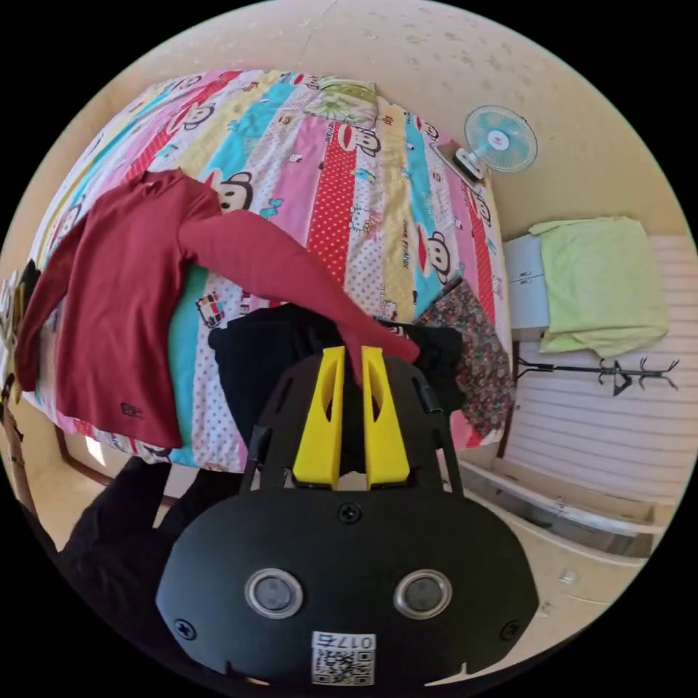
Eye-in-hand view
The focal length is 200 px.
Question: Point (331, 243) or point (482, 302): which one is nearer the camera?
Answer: The nearer one is point (331, 243).

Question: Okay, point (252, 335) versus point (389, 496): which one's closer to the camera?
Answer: Point (389, 496), by the look of it.

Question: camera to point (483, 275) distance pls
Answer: Approximately 623mm.

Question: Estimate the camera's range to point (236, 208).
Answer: About 342mm.

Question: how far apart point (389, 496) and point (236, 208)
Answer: It's about 539mm.

